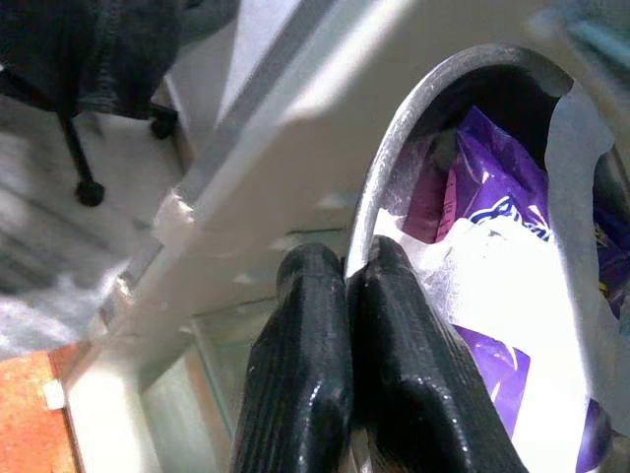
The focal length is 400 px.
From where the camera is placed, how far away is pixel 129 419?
1.744 feet

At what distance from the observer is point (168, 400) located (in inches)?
19.06

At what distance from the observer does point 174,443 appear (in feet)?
1.58

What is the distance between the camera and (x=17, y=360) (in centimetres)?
54.9

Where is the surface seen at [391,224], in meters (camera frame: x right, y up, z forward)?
(0.024, 0.002, 0.121)

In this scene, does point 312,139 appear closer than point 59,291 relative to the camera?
Yes

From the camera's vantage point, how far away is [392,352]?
6.1 cm

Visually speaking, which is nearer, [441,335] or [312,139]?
[441,335]

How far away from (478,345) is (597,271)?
0.227 feet

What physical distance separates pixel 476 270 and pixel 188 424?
0.43m

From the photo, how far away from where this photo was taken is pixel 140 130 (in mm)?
1060

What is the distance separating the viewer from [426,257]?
120 millimetres

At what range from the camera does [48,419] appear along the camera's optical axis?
0.53m

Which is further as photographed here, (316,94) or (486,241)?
(316,94)

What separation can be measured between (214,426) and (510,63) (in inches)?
16.26

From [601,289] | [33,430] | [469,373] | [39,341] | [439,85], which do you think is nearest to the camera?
[469,373]

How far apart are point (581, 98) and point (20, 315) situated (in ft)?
2.87

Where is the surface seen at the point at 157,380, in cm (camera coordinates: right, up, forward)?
(-19.4, -18.7, 49.8)

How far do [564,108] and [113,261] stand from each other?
2.940 ft

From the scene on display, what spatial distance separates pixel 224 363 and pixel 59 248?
0.58 metres

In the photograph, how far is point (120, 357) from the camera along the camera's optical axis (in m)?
0.42

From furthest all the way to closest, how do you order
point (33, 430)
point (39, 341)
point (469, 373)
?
point (39, 341)
point (33, 430)
point (469, 373)

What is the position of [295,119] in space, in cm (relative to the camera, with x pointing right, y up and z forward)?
(-0.7, 4.7, 16.8)
